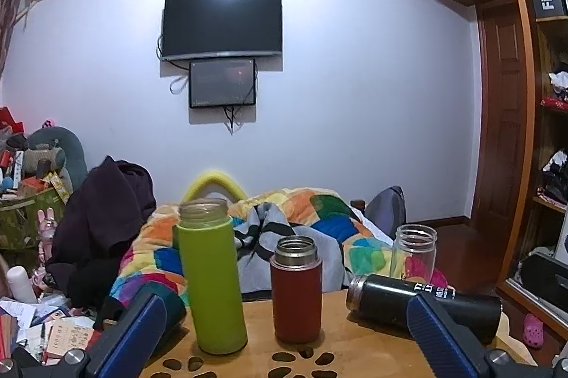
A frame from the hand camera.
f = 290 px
To slide the black cup near (387, 303) toward the centre of the photo, which side of it should I push, left or right?
right
If the black cup near (387, 303) drifted to the right in the image, would it gain clearance from the shorter red cup near (295, 291)?
yes
